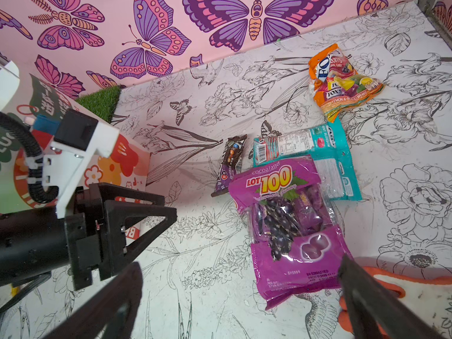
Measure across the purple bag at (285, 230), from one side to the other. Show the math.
True size ~ 11.8 cm
Opposite edges: (251, 241), (334, 215)
Size in pixels = sqrt((334 - 251)**2 + (241 - 215)**2) = 87 px
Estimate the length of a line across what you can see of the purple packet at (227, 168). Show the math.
True size ~ 11.3 cm
Opposite edges: (220, 194), (238, 136)
Size in pixels = sqrt((238 - 220)**2 + (194 - 136)**2) = 61 px
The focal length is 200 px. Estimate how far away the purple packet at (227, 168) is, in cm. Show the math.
Depth = focal length * true size / size in pixels = 200 * 11.3 / 61 = 37.0 cm
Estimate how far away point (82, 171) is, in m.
0.186
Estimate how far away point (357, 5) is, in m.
0.510
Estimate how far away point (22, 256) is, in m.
0.161
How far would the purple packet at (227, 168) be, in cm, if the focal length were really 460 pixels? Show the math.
Depth = focal length * true size / size in pixels = 460 * 11.3 / 61 = 85.2 cm
